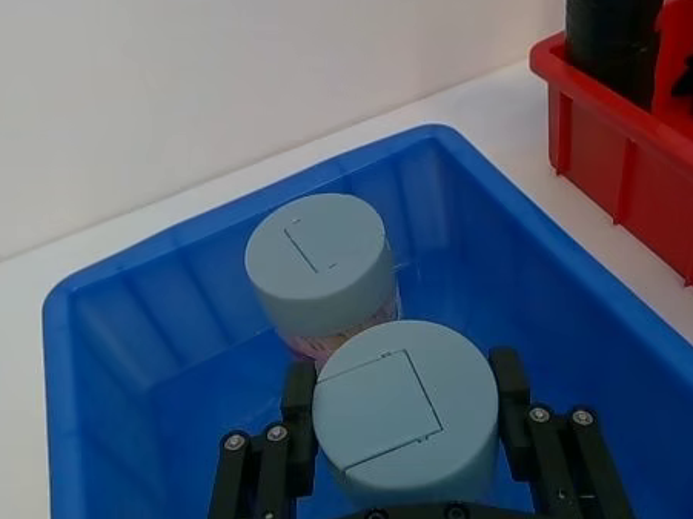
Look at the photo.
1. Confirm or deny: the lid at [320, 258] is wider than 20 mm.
Yes
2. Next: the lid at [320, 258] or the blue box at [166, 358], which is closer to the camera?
The lid
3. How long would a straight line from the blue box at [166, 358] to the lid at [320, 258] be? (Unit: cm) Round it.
11 cm
